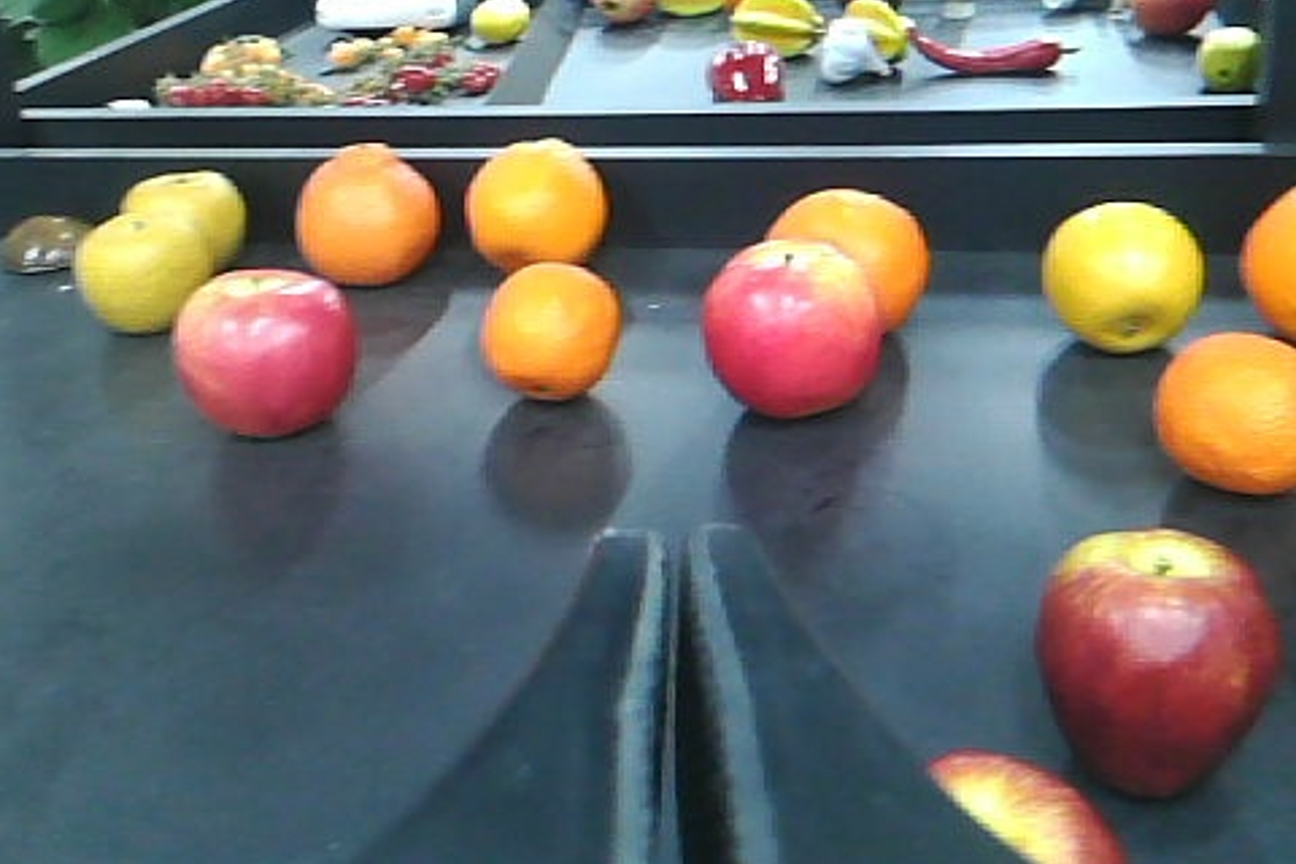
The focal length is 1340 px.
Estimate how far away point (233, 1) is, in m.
1.61
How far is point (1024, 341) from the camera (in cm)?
78.4
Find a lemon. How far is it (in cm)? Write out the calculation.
Location: (1121, 263)
Edges: (1123, 203), (1123, 352)
Apparent size = 352 − 203 = 149 px
Actual size ≈ 8.2 cm
Distance = focal length × actual size / apparent size = 1340 × 8.2 / 149 = 73.7 cm
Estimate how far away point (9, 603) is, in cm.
60.9
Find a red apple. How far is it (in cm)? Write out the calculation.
Location: (1159, 635)
Edges: (1158, 530), (1158, 795)
Apparent size = 795 − 530 = 265 px
Actual size ≈ 8.5 cm
Distance = focal length × actual size / apparent size = 1340 × 8.5 / 265 = 43.0 cm
